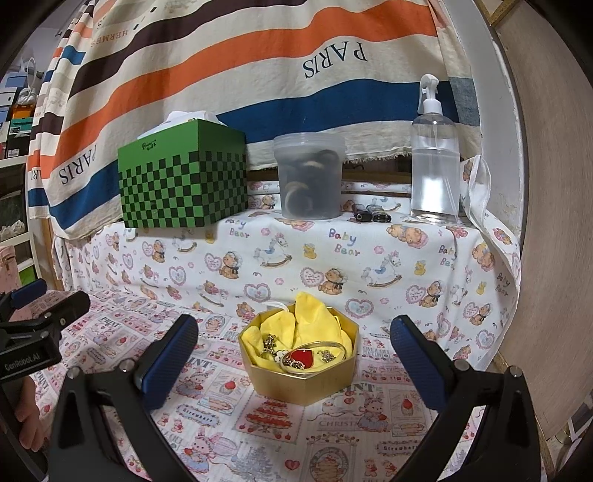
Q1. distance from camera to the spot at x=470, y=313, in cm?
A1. ~23.3 centimetres

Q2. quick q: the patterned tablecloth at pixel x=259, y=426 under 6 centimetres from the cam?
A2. no

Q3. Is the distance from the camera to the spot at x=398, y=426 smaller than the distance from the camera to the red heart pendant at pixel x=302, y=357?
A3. yes

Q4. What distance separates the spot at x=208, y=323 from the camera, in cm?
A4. ~29.4 centimetres

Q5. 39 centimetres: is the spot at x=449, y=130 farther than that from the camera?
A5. no

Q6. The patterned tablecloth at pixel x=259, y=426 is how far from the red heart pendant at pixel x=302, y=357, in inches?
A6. ~3.4 inches

